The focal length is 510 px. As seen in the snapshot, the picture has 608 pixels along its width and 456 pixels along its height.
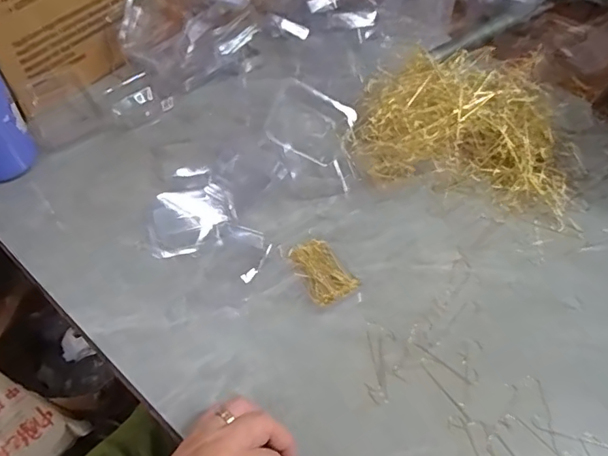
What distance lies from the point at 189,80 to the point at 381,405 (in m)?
0.442

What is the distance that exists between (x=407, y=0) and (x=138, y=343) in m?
0.549

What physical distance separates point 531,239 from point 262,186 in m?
0.278

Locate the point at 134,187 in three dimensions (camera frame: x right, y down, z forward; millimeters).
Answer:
(-184, -43, 545)

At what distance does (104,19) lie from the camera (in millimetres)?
624

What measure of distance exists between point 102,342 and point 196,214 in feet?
0.527

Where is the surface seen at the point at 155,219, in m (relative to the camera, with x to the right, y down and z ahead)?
(-0.153, -0.009, 0.516)

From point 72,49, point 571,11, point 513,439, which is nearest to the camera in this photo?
point 513,439

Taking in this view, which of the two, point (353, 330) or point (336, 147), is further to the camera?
point (336, 147)

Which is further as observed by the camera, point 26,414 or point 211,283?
point 26,414

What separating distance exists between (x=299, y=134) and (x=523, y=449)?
1.222ft

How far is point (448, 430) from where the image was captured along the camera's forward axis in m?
0.398

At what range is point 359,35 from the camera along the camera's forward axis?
685 mm

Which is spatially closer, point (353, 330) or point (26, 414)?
point (353, 330)

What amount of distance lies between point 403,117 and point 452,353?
0.802 feet

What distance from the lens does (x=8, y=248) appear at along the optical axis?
0.488 meters

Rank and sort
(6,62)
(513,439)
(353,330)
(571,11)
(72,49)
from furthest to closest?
(571,11)
(72,49)
(6,62)
(353,330)
(513,439)

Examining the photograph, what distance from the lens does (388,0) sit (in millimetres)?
694

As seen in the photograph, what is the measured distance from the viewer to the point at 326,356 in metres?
0.434

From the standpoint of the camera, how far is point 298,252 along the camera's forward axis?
19.09 inches

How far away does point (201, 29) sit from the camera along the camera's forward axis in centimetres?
62.9

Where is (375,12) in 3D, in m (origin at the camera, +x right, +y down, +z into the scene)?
(0.092, -0.279, 0.690)

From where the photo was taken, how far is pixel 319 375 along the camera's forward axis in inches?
16.63
